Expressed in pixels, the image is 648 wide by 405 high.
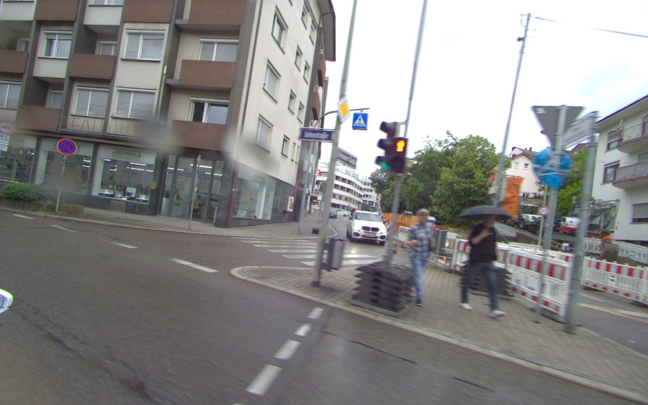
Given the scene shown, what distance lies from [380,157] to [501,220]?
2611 mm

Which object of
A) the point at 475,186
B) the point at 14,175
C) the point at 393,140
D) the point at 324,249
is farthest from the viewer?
the point at 475,186

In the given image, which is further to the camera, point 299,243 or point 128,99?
point 128,99

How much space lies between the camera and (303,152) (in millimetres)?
25597

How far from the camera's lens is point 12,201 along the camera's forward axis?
13.1 meters

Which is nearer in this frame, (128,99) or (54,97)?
(128,99)

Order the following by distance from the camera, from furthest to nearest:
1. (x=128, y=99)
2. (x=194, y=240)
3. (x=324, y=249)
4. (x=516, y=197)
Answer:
(x=128, y=99) > (x=194, y=240) > (x=516, y=197) > (x=324, y=249)

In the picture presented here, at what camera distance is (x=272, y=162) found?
20613 mm

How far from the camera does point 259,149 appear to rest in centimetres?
1850

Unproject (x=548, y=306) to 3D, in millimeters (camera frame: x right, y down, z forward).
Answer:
(4453, 1823, 6646)

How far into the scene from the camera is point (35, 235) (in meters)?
8.39

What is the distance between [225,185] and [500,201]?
39.4ft

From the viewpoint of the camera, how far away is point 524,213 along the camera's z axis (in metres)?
37.0

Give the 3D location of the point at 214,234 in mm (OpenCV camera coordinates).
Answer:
(-4433, 887, 13295)

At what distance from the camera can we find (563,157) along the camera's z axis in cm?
585

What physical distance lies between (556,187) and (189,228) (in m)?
12.4

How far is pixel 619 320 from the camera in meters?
7.28

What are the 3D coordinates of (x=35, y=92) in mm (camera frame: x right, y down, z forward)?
(-16421, -6509, 18882)

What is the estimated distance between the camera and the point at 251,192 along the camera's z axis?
22.5 meters

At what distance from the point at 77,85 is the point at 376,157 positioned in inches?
774

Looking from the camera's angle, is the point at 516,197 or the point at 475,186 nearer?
the point at 516,197

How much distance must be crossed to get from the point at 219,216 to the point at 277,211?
6708 millimetres

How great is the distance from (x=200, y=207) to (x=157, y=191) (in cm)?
491
